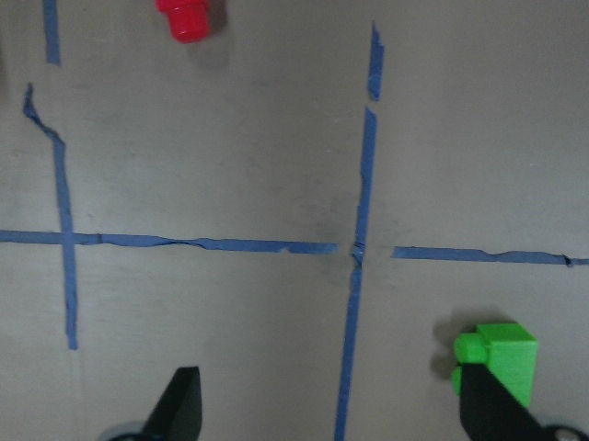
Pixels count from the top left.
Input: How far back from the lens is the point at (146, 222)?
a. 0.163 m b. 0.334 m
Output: b.
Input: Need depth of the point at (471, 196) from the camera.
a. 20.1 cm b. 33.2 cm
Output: b.
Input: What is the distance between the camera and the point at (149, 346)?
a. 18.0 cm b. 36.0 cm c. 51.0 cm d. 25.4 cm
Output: b.
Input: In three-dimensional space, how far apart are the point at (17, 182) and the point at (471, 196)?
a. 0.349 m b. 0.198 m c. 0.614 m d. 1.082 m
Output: a.
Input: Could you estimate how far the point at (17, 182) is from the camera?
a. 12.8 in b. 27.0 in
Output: a.
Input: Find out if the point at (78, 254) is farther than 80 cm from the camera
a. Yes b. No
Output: b.
